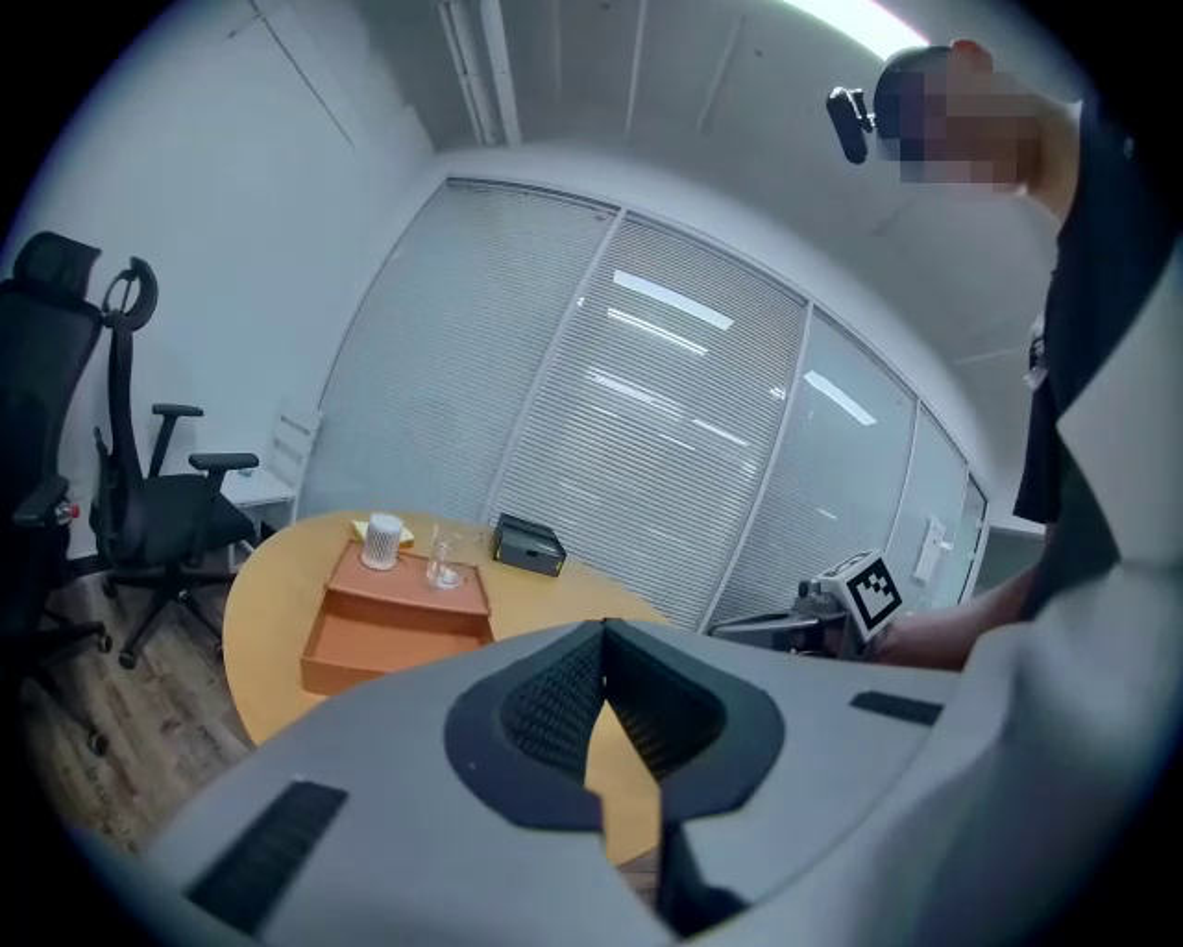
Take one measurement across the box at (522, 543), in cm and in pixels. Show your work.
Actual size: about 22.3 cm
Opposite edges: (493, 534), (565, 558)
Size in pixels = sqrt((565 - 493)^2 + (558 - 534)^2) = 76 px
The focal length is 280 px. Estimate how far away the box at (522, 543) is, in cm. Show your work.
Distance = focal length * actual size / size in pixels = 280 * 22.3 / 76 = 82.2 cm
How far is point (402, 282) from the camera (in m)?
1.093
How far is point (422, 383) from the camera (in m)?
1.112
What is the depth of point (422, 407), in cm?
111.5
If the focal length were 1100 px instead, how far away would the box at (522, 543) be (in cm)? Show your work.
Distance = focal length * actual size / size in pixels = 1100 * 22.3 / 76 = 322.8 cm
